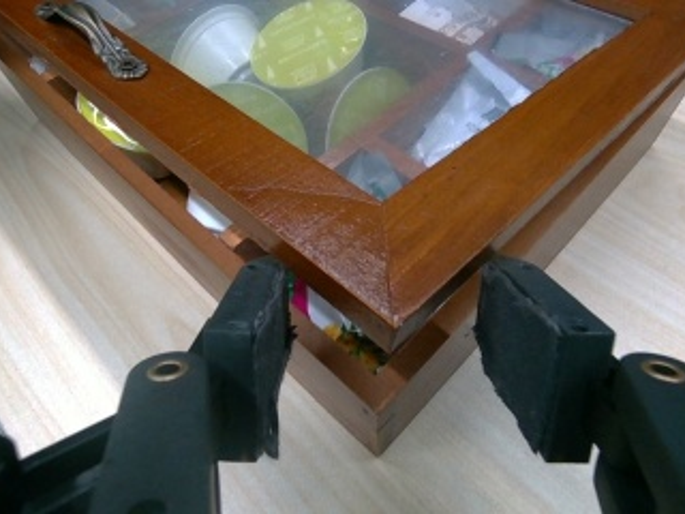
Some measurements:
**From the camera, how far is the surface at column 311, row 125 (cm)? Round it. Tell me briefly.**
The camera sees the surface at column 311, row 125 at a depth of 17 cm.

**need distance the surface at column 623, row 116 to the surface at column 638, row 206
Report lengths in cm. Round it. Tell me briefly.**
Straight-line distance, the surface at column 623, row 116 to the surface at column 638, row 206: 8 cm.

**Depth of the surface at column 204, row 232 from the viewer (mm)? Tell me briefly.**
The surface at column 204, row 232 is at a depth of 127 mm.

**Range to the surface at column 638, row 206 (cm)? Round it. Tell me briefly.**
The z-distance from the camera to the surface at column 638, row 206 is 20 cm.

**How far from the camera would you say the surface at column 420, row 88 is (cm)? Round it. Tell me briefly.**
The surface at column 420, row 88 has a depth from the camera of 17 cm.

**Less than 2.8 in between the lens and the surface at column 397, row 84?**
no

